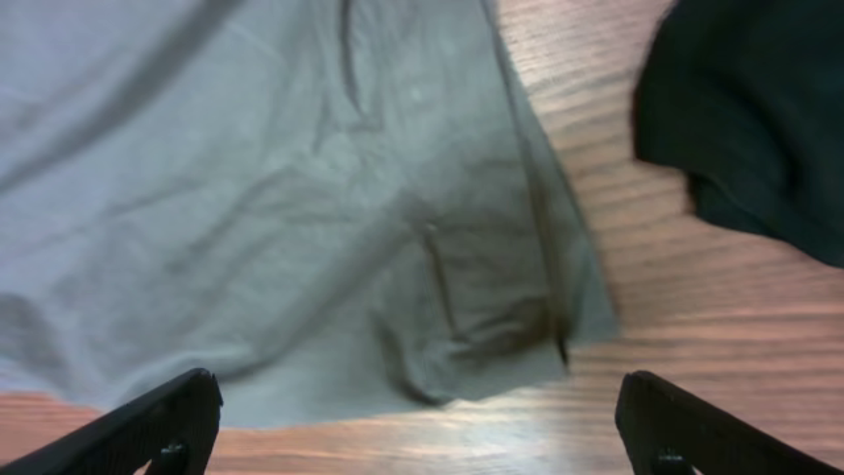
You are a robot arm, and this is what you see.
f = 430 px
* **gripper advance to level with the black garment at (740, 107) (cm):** 10.0
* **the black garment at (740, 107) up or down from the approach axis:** up
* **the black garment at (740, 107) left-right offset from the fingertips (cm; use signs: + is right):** 12.5
